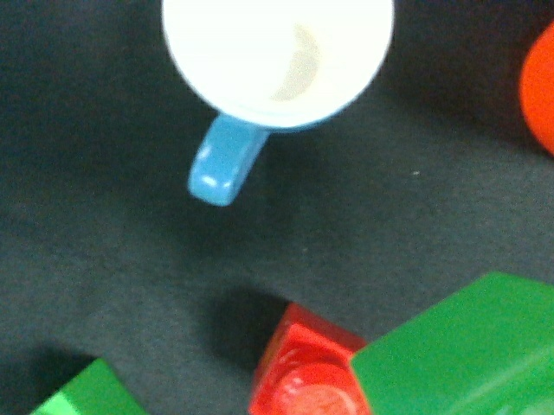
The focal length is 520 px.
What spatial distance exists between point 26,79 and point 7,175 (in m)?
0.037

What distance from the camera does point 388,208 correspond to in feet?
0.647

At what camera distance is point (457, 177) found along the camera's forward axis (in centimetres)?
19.7

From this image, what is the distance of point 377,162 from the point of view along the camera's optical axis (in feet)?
0.647

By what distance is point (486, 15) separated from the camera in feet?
0.644

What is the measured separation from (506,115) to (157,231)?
13.7 centimetres

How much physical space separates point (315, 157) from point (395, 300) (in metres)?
0.061

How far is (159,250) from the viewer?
7.82 inches

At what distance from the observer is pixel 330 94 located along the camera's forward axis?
14.7 cm

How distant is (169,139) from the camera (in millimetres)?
199

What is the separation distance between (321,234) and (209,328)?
0.055 meters

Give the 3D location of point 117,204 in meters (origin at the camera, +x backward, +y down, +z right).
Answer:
(-0.199, -0.001, -0.061)

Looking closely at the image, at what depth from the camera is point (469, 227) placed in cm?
19.7

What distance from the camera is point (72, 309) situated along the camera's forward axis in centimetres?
19.9

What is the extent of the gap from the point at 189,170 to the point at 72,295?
64 millimetres

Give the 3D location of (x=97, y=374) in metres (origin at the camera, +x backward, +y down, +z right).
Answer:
(-0.188, 0.059, -0.064)

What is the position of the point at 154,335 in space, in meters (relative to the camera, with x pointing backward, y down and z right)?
(-0.199, 0.048, -0.046)

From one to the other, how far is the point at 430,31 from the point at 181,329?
14.5 cm
